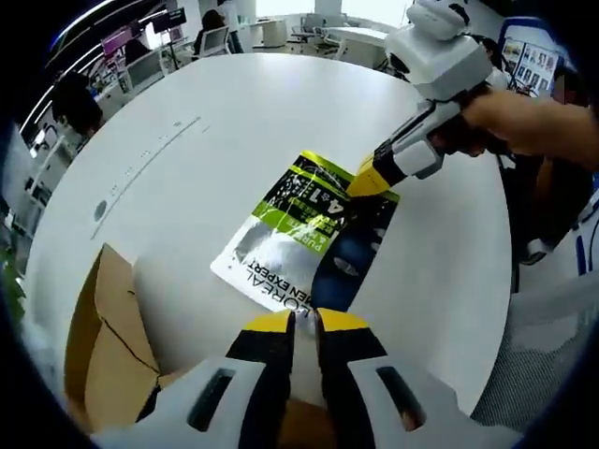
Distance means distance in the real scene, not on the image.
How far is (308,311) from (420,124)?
6.65 inches

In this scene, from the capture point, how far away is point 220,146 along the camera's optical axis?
9.45 inches

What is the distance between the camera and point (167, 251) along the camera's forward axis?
0.553 feet

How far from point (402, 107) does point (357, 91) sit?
99 millimetres

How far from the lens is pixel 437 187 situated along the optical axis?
21.5 cm

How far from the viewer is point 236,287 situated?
6.18 inches

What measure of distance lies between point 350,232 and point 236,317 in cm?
12.8

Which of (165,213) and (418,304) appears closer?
(418,304)

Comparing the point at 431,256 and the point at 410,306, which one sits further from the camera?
the point at 431,256

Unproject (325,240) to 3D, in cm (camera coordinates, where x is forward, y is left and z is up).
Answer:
(17.9, -1.7, -1.6)

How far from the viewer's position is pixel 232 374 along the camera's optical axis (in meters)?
0.051

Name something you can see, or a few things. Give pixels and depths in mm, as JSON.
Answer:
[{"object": "round white table", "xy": [187, 158], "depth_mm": 231}, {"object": "flat green-and-silver sachet", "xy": [303, 238], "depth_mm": 180}]

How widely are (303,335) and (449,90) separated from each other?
0.212m

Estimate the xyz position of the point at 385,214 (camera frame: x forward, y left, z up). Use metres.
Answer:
(0.194, -0.082, 0.009)

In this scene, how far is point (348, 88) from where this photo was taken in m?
0.334

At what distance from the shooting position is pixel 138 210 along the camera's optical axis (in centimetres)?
19.2

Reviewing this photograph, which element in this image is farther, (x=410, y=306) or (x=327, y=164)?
(x=327, y=164)

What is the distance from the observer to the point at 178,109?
0.312 meters
